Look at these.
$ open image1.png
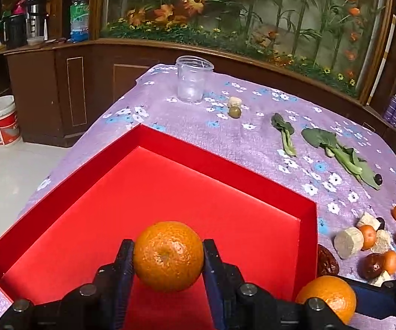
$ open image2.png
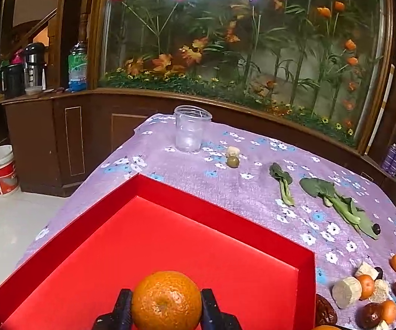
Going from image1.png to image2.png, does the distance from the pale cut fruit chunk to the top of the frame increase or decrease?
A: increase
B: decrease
A: increase
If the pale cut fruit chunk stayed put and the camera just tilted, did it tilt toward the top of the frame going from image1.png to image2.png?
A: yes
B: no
A: yes
